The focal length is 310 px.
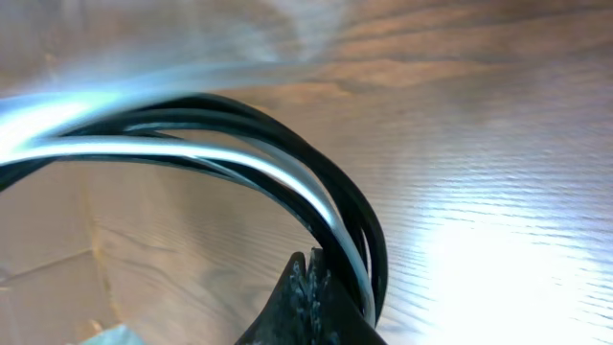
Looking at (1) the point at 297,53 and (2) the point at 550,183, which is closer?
(2) the point at 550,183

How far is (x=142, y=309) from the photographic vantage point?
2.124 ft

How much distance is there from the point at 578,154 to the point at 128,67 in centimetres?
51.3

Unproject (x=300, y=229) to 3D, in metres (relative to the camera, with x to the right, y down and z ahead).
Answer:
(-0.003, 0.055, 0.291)

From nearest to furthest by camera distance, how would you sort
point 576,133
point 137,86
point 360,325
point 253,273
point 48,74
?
point 360,325
point 576,133
point 253,273
point 137,86
point 48,74

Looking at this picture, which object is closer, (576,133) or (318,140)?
(576,133)

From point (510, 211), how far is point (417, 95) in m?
0.09

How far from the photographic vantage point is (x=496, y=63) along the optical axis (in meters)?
0.17

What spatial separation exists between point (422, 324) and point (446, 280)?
0.04 metres

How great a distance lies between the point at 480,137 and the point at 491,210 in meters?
0.04

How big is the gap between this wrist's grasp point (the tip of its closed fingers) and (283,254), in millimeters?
224

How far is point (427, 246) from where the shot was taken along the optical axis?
0.700ft

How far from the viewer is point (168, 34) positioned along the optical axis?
36.4cm

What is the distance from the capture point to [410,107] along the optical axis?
201 millimetres

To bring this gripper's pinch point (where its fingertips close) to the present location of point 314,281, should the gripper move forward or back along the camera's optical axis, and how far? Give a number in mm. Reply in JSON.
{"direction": "back", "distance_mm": 19}

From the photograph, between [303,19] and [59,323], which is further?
[59,323]

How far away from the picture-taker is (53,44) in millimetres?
664

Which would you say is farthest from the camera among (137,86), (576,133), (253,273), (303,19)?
(137,86)

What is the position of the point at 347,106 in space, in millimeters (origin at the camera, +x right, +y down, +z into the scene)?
(32, -48, 230)

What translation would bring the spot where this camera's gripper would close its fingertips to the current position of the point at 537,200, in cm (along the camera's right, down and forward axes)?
(12.7, -1.9, 7.2)

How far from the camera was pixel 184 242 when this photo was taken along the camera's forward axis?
1.483 feet

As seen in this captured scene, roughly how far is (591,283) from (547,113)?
0.09 m

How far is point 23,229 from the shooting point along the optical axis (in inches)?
26.27

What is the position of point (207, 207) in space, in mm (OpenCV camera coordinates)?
(-121, 46, 389)

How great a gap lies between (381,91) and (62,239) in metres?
0.83

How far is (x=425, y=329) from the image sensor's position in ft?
0.75

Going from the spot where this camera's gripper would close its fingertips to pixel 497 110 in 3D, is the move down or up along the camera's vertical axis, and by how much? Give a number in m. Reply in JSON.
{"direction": "up", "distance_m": 0.068}
